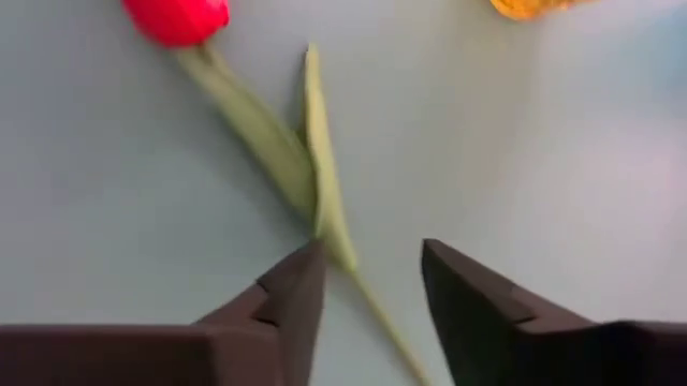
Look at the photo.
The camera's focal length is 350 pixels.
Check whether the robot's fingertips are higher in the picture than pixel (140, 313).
Yes.

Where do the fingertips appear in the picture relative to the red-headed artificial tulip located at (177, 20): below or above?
In the picture, the fingertips are below the red-headed artificial tulip located at (177, 20).

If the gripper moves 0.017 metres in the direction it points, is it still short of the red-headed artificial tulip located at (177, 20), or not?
Yes.

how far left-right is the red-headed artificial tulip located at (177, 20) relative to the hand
Probably 7.0 centimetres left.

